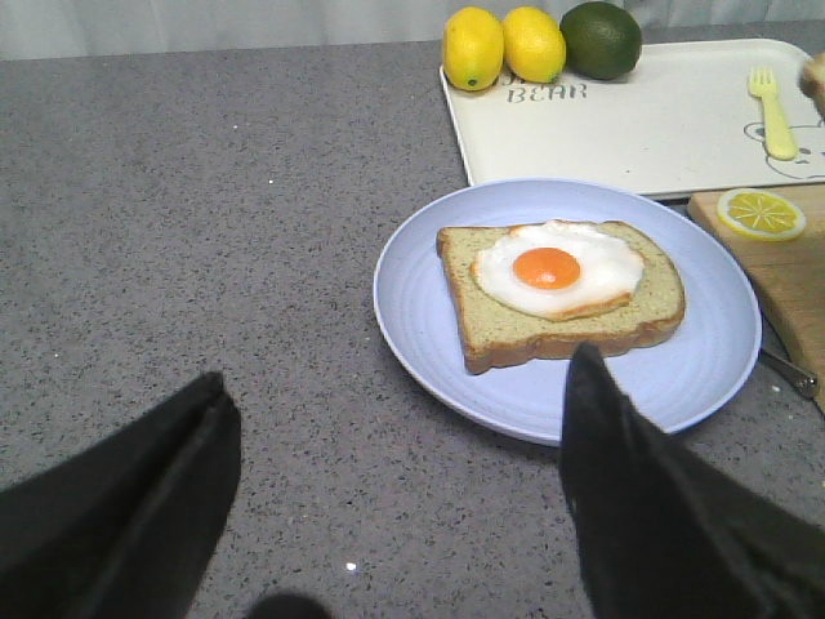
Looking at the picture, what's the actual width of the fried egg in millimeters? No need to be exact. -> 102
